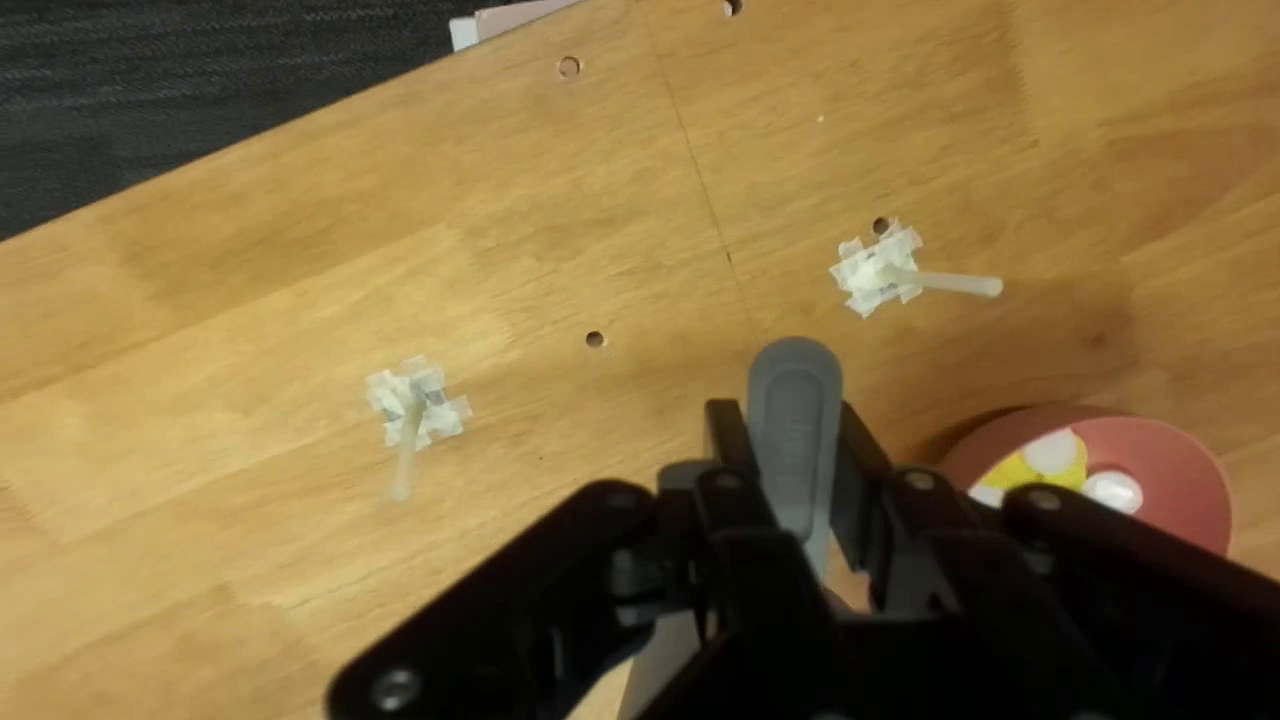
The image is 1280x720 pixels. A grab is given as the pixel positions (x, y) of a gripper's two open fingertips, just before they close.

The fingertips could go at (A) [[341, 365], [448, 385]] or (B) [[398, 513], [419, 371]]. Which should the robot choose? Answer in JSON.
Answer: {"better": "B", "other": "misses"}

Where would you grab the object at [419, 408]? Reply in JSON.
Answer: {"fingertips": [[380, 442], [439, 448]]}

